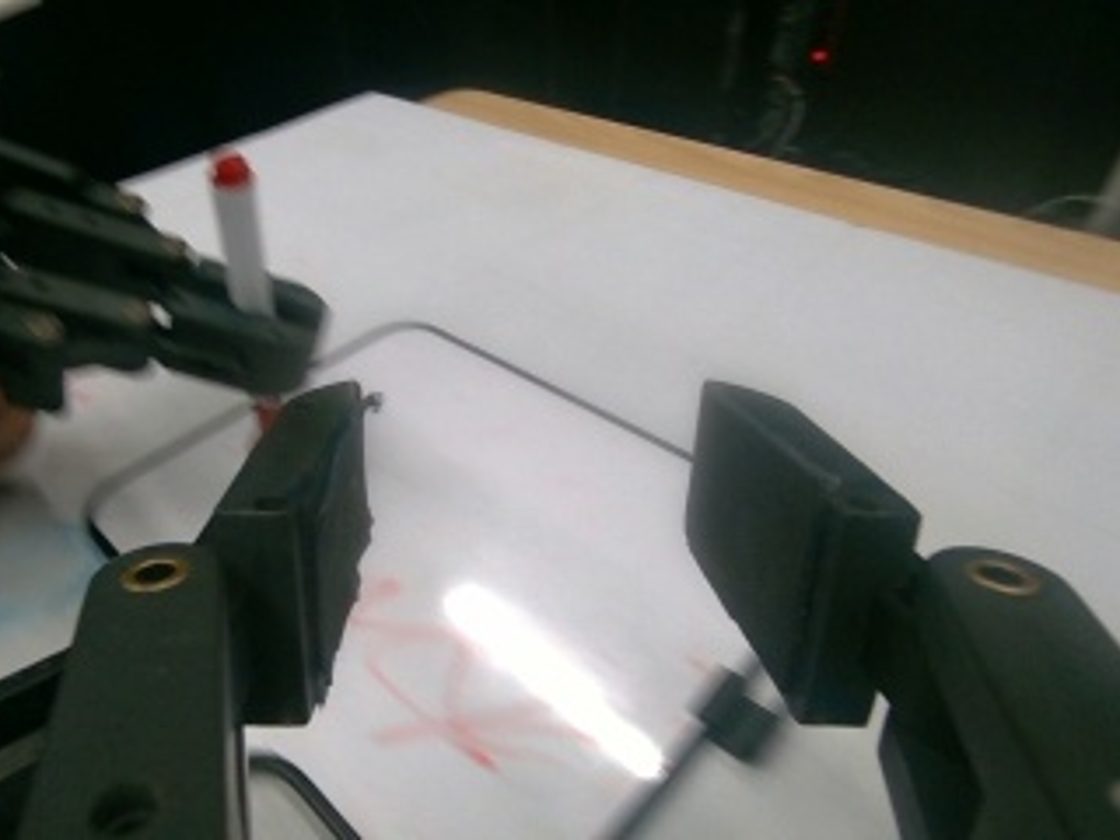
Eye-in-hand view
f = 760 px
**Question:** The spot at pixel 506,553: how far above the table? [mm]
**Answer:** approx. 0 millimetres

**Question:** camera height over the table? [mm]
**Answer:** approx. 186 millimetres

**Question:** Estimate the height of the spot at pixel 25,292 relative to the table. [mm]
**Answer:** approx. 96 millimetres

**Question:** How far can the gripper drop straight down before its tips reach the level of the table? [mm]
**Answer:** approx. 108 millimetres

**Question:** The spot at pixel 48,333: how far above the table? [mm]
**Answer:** approx. 89 millimetres

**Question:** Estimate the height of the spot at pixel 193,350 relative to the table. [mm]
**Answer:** approx. 71 millimetres

